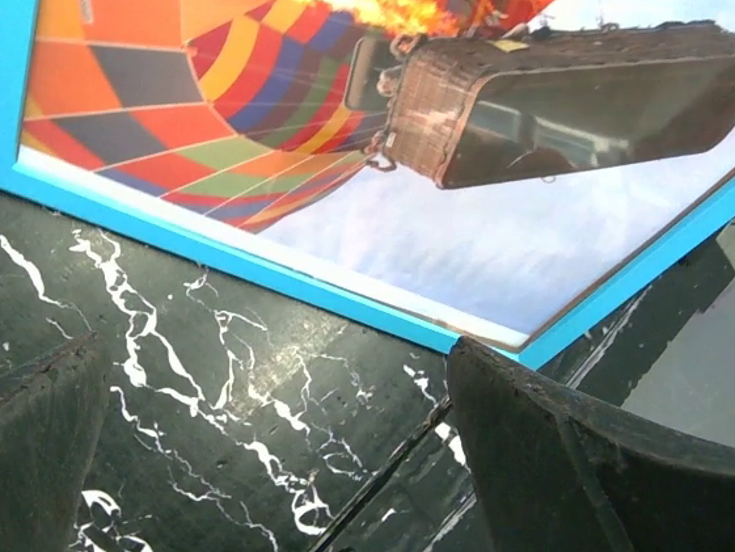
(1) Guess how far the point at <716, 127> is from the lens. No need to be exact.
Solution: 34 centimetres
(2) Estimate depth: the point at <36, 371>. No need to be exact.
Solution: 10 centimetres
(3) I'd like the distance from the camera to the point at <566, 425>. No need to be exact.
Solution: 9 centimetres
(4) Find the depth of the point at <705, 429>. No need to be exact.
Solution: 59 centimetres
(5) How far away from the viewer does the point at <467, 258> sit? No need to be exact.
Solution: 41 centimetres
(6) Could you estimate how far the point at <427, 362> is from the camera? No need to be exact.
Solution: 47 centimetres
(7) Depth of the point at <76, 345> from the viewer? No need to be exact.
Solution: 12 centimetres
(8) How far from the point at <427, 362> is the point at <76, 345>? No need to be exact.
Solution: 37 centimetres
